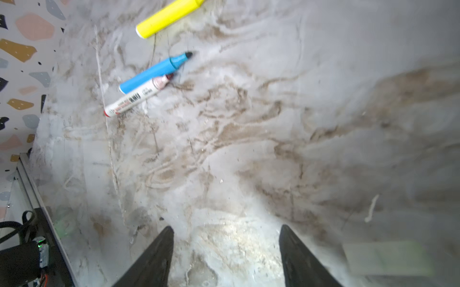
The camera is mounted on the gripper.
Question: If this image were projected onto a see-through screen, is the yellow pen @ (151, 29) on the right or left for viewers on the projector's side?
Answer: left

Question: If horizontal pixel positions are counted from the image's left edge, is the blue pen @ (166, 67)'s value larger or smaller than the gripper's?
Answer: smaller

